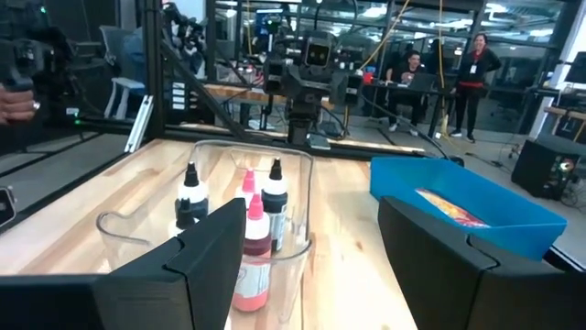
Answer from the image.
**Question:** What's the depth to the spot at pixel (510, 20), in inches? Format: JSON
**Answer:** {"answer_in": 163.5}

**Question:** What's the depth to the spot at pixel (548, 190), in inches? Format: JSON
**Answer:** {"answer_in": 112.2}

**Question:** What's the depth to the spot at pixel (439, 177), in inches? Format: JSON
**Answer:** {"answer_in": 24.6}

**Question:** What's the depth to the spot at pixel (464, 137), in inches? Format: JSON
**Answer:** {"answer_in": 172.0}

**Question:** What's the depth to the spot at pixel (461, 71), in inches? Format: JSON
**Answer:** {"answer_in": 154.9}

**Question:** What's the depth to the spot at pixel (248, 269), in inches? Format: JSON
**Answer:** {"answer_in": 10.4}

